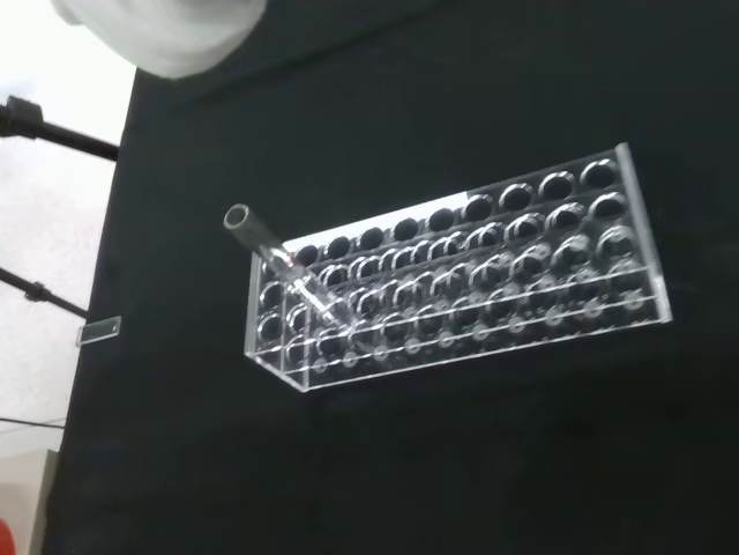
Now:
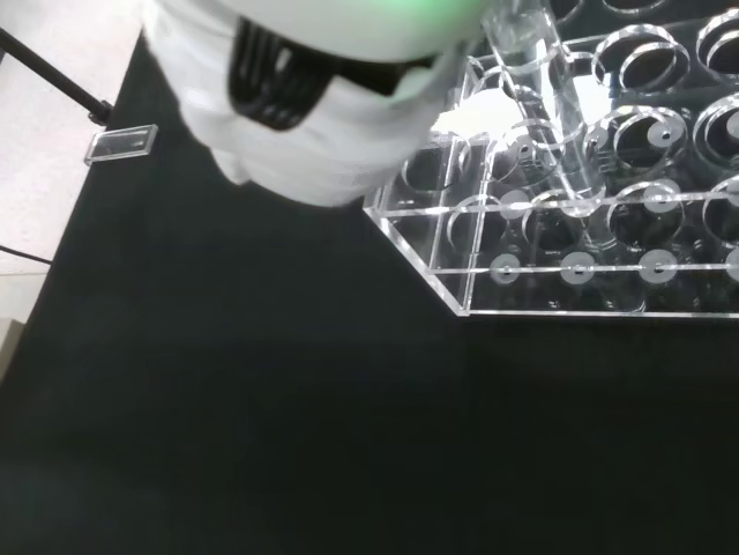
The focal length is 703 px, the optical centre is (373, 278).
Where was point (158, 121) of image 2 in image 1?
[121, 313]
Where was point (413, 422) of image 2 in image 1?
[288, 447]
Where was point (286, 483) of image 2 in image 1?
[231, 493]
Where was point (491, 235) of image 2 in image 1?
[312, 350]
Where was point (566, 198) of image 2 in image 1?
[336, 330]
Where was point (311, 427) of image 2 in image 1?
[239, 463]
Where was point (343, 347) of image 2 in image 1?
[249, 420]
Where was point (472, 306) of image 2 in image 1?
[309, 386]
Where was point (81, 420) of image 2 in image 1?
[109, 494]
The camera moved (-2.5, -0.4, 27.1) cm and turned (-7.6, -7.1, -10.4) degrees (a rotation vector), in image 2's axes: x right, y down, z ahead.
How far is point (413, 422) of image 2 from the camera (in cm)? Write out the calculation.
Same point in image 1: (288, 447)
Lens distortion: small
Corrected for the turn = (288, 447) rotated by (7.6, 7.1, 10.4) degrees = (356, 340)
Parallax in y = 340 - 422 = -82 px
Pixels from centre = 340 - 278 = 62 px
Depth = (focal length · move down - pixels from centre · move ahead) / parallax = (703 · (-0.4) - 62 · 27.1) / (-82) = (-281.2 - 1680.2) / (-82) = -1961.4 / (-82) = 23.9 cm
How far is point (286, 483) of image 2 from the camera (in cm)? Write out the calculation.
Same point in image 1: (231, 493)
Lens distortion: small
Corrected for the turn = (231, 493) rotated by (7.6, 7.1, 10.4) degrees = (296, 372)
Parallax in y = 372 - 483 = -111 px
Pixels from centre = 372 - 278 = 94 px
Depth = (focal length · move down - pixels from centre · move ahead) / parallax = (703 · (-0.4) - 94 · 27.1) / (-111) = (-281.2 - 2547.4) / (-111) = -2828.6 / (-111) = 25.5 cm
